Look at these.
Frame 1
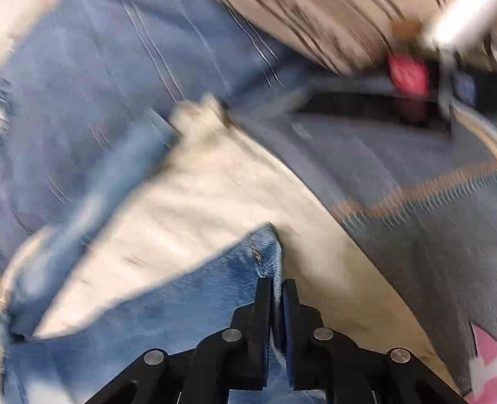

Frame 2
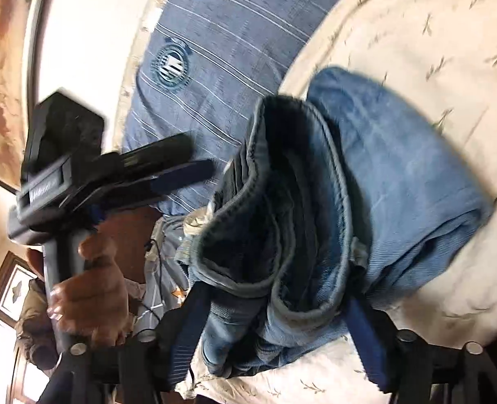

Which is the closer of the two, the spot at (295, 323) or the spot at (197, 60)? spot at (295, 323)
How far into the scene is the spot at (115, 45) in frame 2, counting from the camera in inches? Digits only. 29.3
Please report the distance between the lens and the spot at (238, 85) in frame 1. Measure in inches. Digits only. 13.1
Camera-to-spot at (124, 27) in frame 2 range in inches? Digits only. 27.2
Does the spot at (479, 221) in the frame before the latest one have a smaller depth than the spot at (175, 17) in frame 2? yes
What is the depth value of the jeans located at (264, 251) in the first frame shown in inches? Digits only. 5.6
